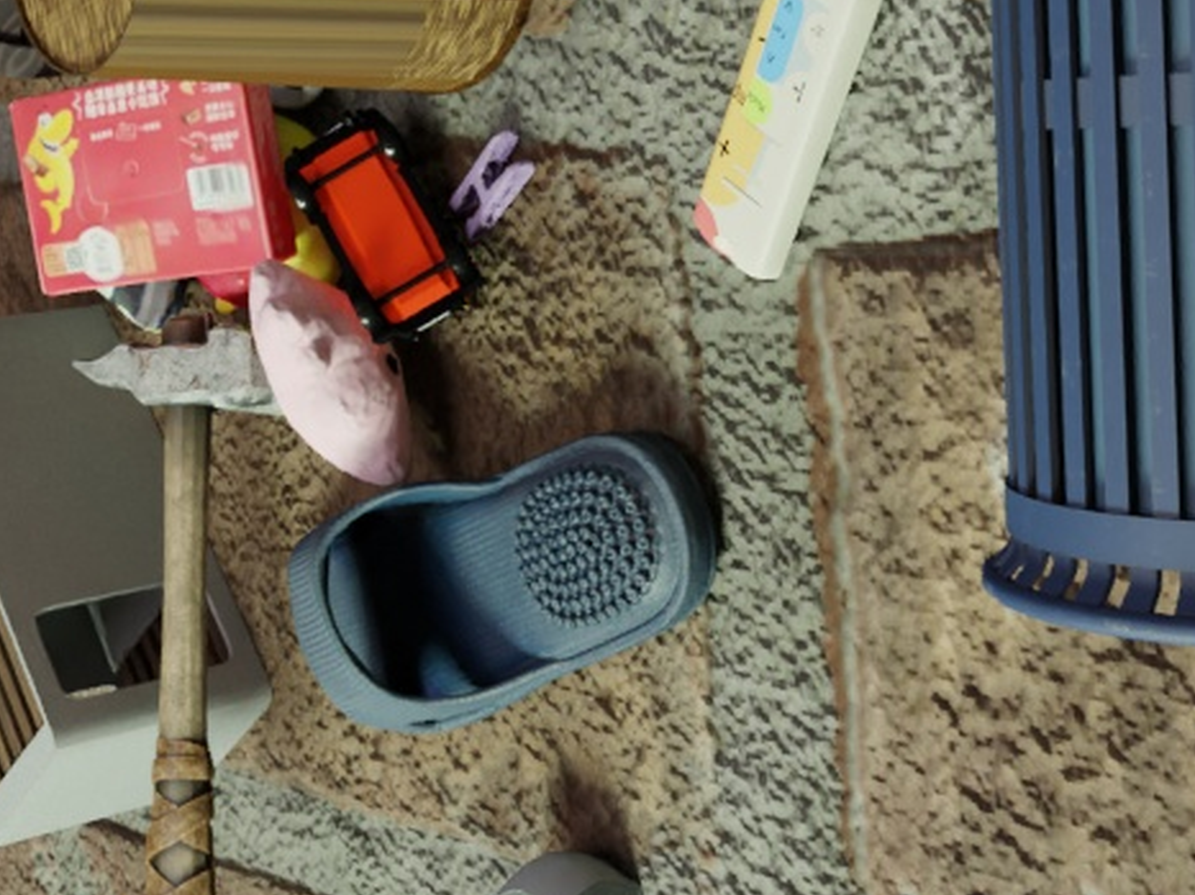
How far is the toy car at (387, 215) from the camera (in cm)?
94.8
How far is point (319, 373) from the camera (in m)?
0.933
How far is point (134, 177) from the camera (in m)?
1.002
